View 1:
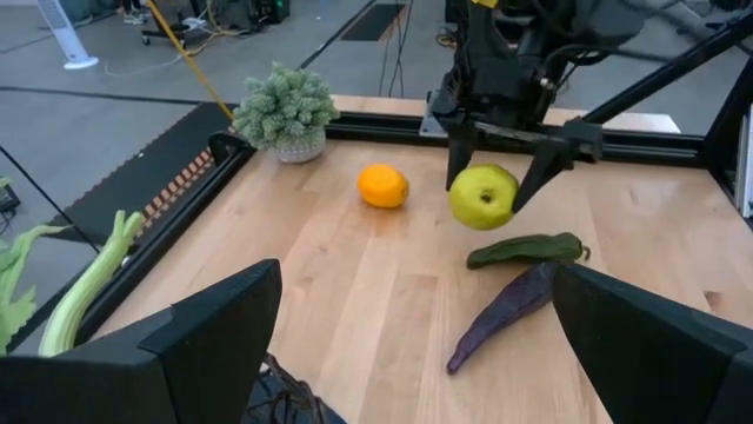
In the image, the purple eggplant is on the right.
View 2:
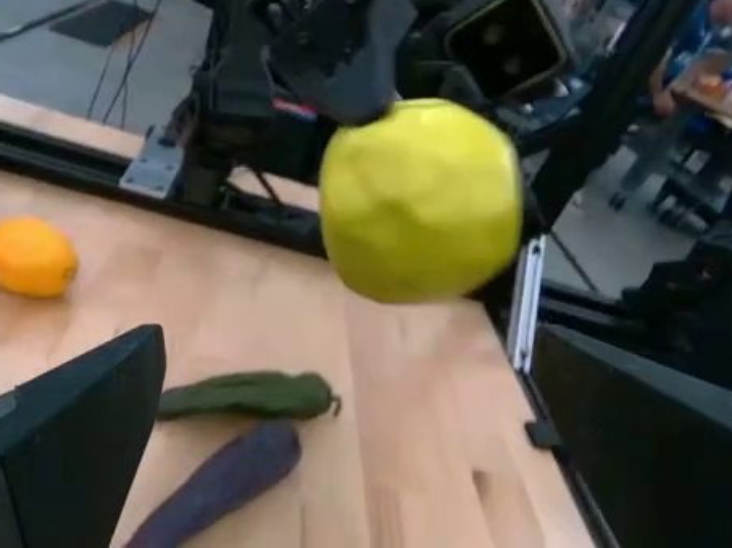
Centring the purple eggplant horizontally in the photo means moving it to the right.
